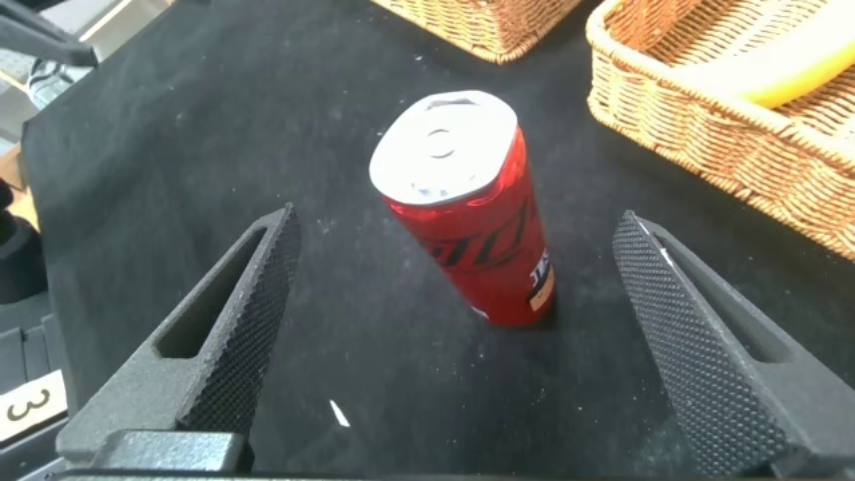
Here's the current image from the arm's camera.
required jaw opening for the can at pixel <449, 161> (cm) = 5.3
